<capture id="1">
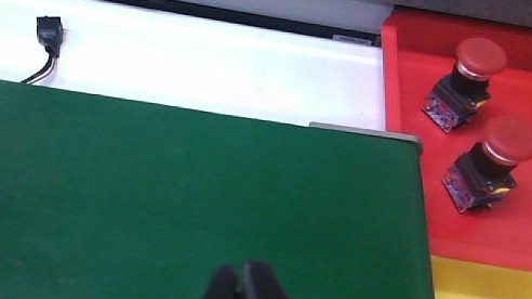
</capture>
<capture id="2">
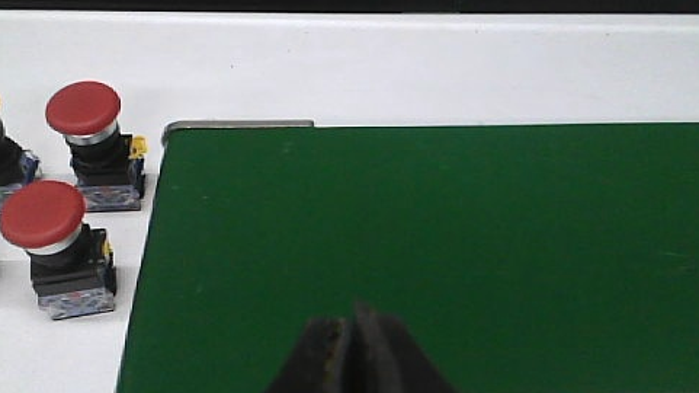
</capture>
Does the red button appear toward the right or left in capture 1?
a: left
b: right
b
